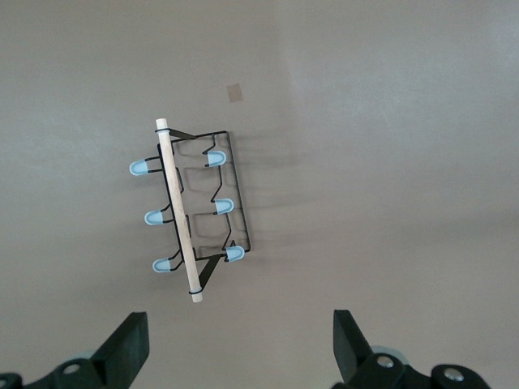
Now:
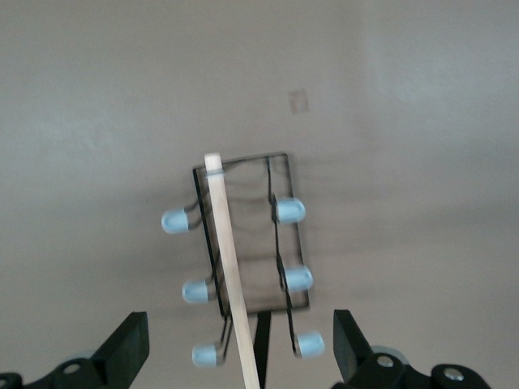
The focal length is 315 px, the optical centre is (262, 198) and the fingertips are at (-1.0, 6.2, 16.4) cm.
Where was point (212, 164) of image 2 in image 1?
[160, 124]
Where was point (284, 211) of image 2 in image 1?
[212, 158]
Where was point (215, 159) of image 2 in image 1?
[163, 121]
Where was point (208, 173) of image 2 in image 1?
[158, 131]
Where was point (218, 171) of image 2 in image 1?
[164, 128]
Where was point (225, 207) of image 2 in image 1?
[170, 153]
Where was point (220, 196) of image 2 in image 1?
[166, 145]
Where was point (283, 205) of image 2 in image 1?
[212, 153]
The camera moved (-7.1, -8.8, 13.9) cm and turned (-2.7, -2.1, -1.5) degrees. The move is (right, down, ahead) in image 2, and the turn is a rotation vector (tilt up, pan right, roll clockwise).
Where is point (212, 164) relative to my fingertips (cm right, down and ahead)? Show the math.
Match in image 1: (160, 124)
Lens distortion: small
With the camera's turn undone = (160, 124) rotated by (2.7, 2.1, 1.5) degrees = (174, 107)
Disparity in y = 107 - 164 = -57 px
Pixels from centre = 107 - 198 = -91 px
Depth = (focal length * move down - pixels from centre * move ahead) / disparity = (315 * (-8.8) - (-91) * 13.9) / (-57) = (-2772 - (-1264.9)) / (-57) = -1507.1 / (-57) = 26.4 cm
Right of the camera = (x - centre x) * depth / focal length = (212 - 262) * 26.4 / 315 = -4.2 cm
Down from the camera = (y - centre y) * depth / focal length = (164 - 198) * 26.4 / 315 = -2.8 cm
Offset = (right, down, depth) - fingertips = (-4.2, -2.8, 26.4) - (-1.0, 6.2, 16.4) = (-3.2, -9.0, 10.0) cm
Between the fingers? no
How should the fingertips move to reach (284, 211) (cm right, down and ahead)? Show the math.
Match in image 1: (212, 158)
Lens distortion: small
With the camera's turn undone = (212, 158) rotated by (2.7, 2.1, 1.5) degrees = (225, 142)
Disparity in y = 142 - 211 = -69 px
Pixels from centre = 142 - 198 = -56 px
Depth = (focal length * move down - pixels from centre * move ahead) / disparity = (315 * (-8.8) - (-56) * 13.9) / (-69) = (-2772 - (-778.4)) / (-69) = -1993.6 / (-69) = 28.9 cm
Right of the camera = (x - centre x) * depth / focal length = (284 - 262) * 28.9 / 315 = 2.0 cm
Down from the camera = (y - centre y) * depth / focal length = (211 - 198) * 28.9 / 315 = 1.2 cm
Offset = (right, down, depth) - fingertips = (2.0, 1.2, 28.9) - (-1.0, 6.2, 16.4) = (3.0, -5.0, 12.5) cm
Between the fingers? no
